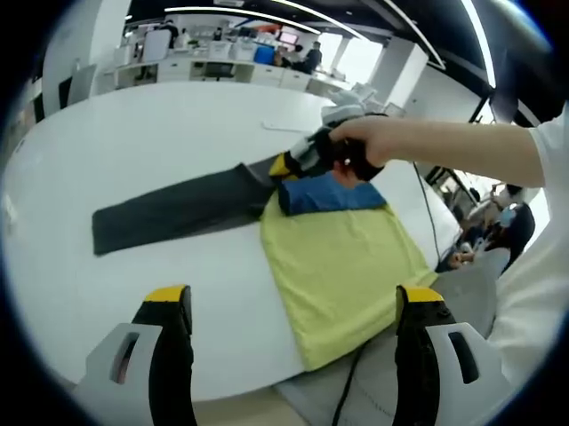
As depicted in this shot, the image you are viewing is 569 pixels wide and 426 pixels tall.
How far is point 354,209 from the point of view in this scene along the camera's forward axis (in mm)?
404

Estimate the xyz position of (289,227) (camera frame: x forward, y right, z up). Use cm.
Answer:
(31.4, -0.5, -3.3)

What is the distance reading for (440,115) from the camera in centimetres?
317.6

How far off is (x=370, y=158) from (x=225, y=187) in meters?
0.247

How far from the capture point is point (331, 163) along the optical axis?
0.897 ft

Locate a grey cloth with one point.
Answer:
(462, 302)

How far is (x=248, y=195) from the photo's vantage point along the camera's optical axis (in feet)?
1.088

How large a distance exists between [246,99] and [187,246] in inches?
26.82

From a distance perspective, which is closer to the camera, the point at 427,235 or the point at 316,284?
the point at 316,284

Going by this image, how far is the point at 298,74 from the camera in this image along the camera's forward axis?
2.068m

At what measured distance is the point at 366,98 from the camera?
7.041 ft

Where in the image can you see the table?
(133,133)

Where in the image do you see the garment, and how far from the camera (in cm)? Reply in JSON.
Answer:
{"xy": [341, 266], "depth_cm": 29.4}

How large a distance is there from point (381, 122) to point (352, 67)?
6.527 m

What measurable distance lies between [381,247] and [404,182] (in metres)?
0.416

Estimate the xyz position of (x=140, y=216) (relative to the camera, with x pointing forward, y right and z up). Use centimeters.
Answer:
(22.7, -24.2, -1.5)

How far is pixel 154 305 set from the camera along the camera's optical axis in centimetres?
6.6

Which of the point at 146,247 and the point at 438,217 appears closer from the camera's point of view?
the point at 146,247

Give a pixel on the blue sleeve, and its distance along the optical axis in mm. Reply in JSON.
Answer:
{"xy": [325, 196], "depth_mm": 398}

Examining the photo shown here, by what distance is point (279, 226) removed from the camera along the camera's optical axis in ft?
1.006

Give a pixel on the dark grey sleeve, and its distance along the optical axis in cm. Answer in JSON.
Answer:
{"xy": [169, 209], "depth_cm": 25.8}

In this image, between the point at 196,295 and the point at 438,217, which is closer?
the point at 196,295
